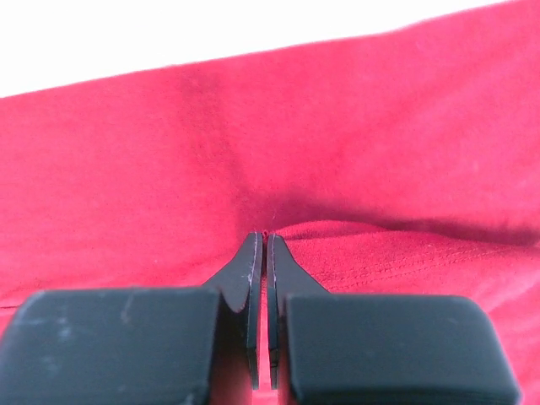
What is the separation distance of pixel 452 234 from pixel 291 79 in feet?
0.431

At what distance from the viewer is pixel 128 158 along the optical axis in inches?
7.12

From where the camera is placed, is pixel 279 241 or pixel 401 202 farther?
pixel 401 202

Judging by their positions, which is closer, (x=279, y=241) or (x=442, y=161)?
(x=279, y=241)

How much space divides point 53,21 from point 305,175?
0.489ft

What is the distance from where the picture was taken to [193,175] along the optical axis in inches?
7.29

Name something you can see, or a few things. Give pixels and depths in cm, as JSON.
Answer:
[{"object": "maroon cloth", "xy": [380, 152], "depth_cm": 18.2}]

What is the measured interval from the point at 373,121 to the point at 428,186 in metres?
0.050

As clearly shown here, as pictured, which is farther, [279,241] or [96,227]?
[96,227]

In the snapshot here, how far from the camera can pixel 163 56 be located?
0.167m

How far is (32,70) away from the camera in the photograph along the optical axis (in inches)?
6.61

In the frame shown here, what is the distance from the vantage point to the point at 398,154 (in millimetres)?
183

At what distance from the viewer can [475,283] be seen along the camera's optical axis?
0.589 feet

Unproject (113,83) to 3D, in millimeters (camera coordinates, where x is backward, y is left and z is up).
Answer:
(-169, 81, 61)

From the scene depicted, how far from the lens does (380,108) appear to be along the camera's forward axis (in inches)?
6.90

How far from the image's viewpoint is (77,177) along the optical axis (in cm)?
18.4

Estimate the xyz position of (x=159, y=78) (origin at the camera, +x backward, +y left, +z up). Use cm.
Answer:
(-16.8, 5.8, 6.4)

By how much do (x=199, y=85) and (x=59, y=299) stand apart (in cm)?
15.3
